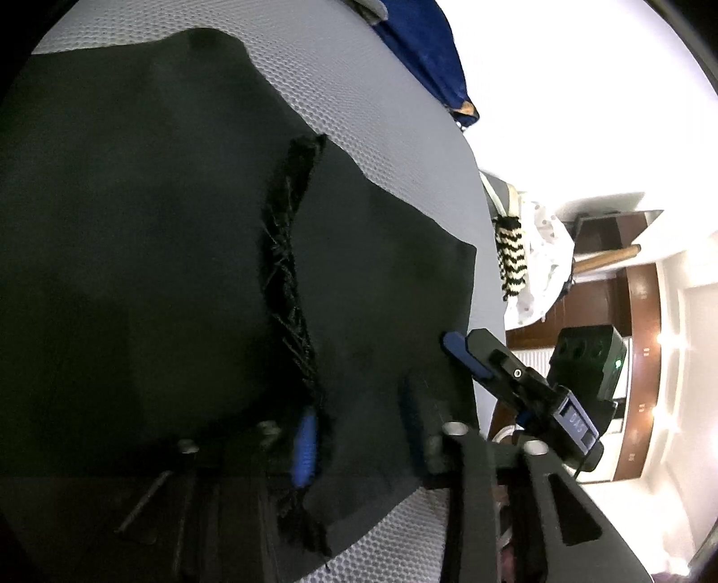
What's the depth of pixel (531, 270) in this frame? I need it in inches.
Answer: 40.0
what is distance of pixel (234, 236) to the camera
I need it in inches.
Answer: 3.8
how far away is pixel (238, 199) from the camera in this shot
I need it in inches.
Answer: 3.8
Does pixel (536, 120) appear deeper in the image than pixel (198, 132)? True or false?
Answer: True
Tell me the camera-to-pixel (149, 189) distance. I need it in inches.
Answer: 2.6
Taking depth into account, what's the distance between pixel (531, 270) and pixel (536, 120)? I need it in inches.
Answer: 26.2
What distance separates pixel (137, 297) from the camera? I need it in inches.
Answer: 2.7
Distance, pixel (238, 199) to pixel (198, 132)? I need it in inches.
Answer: 1.3
